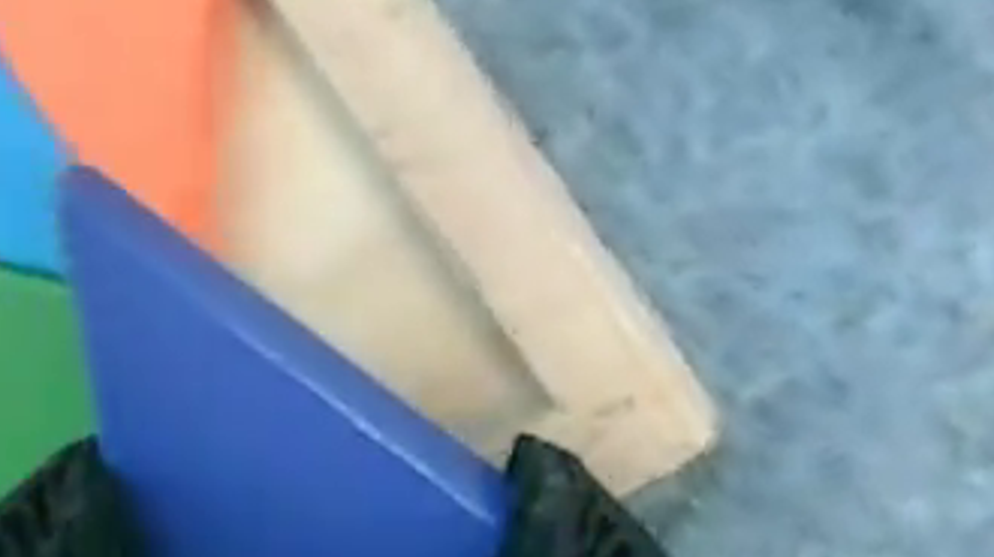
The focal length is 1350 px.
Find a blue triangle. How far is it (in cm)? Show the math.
Pixel: (314, 522)
Opposite edges: (140, 521), (480, 458)
Size in the image = sqrt((480 - 140)^2 + (521 - 458)^2) = 346 px
Physical size: about 3.1 cm
Distance from the camera = focal length * physical size / size in the image = 1350 * 3.1 / 346 = 12.1 cm
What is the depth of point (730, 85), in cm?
12.1
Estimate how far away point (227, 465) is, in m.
0.12
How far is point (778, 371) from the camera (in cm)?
12.6
